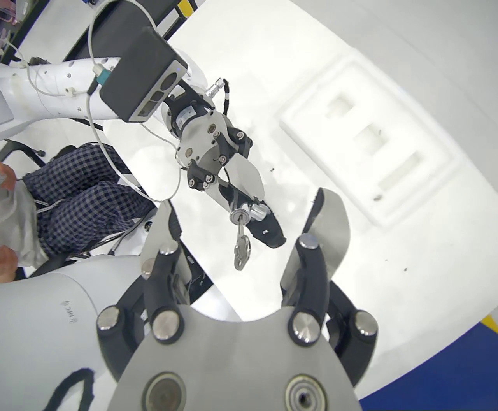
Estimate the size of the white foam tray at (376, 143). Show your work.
Physical size ≈ 31.6 cm
Edge pixels: (315, 79), (427, 197)
Size in the image = √((427 − 315)² + (197 − 79)²) = 163 px
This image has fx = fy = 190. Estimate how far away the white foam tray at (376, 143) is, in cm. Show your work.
Depth = focal length × physical size / size in the image = 190 × 31.6 / 163 = 36.8 cm
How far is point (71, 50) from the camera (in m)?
0.829
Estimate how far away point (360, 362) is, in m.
0.061
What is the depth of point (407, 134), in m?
0.333
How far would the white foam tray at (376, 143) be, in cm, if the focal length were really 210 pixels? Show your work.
Depth = focal length × physical size / size in the image = 210 × 31.6 / 163 = 40.7 cm
